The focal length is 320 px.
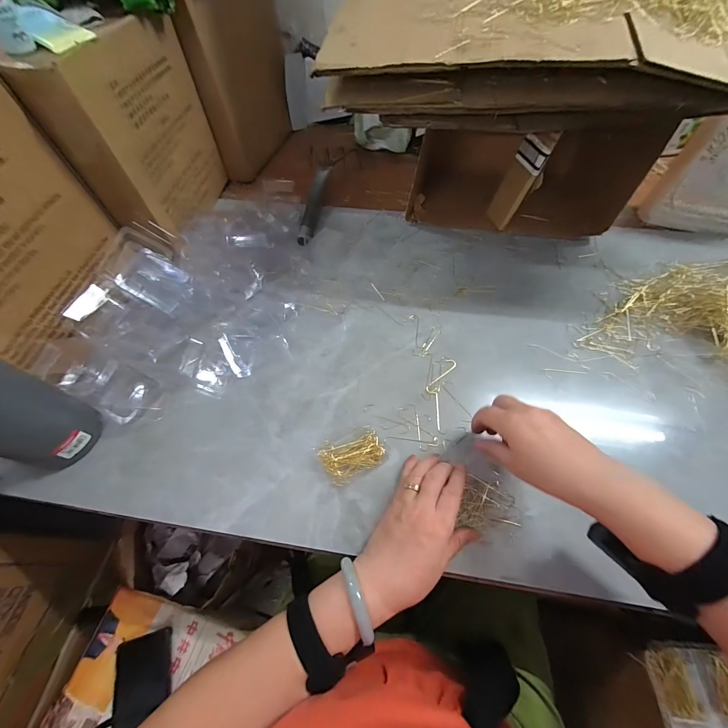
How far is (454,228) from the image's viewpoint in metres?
0.611

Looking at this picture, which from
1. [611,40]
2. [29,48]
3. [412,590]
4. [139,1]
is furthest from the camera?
[139,1]

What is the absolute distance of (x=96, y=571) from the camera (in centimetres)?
60.0

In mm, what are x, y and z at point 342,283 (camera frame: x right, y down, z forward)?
(-37, -139, 548)

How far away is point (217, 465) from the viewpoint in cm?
38.5

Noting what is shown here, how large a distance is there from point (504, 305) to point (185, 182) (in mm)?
594

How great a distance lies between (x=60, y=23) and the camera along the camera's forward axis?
1.259ft

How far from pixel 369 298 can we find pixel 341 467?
28.0 centimetres

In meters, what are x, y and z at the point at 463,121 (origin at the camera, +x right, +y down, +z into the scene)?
(0.126, -0.307, 0.400)

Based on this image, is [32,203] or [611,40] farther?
[32,203]

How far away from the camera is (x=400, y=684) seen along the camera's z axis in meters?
0.324

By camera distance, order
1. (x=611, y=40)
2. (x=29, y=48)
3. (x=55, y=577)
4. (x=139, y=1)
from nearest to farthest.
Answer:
(x=611, y=40) < (x=29, y=48) < (x=139, y=1) < (x=55, y=577)

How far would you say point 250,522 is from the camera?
1.154 ft

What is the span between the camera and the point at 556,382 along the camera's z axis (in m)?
0.429

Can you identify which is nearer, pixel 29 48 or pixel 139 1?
pixel 29 48

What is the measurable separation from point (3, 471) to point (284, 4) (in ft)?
3.520

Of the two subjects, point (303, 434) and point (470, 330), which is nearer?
point (303, 434)

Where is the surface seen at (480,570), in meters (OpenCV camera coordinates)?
(0.123, 0.216, 0.332)

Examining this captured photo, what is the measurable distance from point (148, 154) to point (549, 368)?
2.211ft

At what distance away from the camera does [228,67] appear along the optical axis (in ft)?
1.929

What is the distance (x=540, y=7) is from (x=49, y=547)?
3.290 feet

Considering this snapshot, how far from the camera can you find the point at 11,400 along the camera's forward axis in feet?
1.017

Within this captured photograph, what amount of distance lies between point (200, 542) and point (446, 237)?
2.539ft
